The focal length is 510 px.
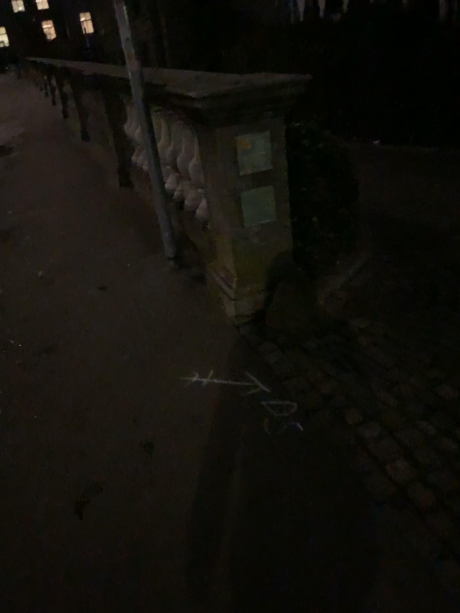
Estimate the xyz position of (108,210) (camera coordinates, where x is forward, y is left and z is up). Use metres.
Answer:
(4.48, 1.07, 0.79)

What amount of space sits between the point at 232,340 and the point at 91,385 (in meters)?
0.67

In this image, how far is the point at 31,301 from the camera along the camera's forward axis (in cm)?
310

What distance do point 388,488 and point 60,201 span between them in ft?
14.2

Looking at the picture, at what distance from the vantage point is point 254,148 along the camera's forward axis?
90.2 inches

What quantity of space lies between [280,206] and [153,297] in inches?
36.3

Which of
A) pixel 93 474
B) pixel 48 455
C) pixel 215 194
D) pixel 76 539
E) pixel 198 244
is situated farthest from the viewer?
pixel 198 244

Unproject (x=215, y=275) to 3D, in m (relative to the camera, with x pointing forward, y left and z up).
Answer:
(2.96, 0.08, 0.14)

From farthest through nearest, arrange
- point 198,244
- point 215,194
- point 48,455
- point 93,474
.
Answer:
point 198,244 → point 215,194 → point 48,455 → point 93,474

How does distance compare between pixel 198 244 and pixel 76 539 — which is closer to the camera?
pixel 76 539

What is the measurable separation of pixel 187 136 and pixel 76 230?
4.21 feet

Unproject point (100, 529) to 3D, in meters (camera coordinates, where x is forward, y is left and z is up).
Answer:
(1.57, 0.40, -0.71)

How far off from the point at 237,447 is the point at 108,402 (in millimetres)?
632

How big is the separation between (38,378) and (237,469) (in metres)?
1.13

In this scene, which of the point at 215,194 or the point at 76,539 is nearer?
the point at 76,539

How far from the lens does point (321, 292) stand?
9.62ft

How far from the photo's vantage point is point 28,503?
5.60 feet

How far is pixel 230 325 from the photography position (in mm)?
2498

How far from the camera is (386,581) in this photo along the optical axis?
4.33 ft

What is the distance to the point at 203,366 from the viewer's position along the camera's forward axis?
2.24m

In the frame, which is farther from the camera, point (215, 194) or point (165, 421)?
point (215, 194)

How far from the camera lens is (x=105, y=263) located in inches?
135

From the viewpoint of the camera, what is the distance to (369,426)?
5.99ft
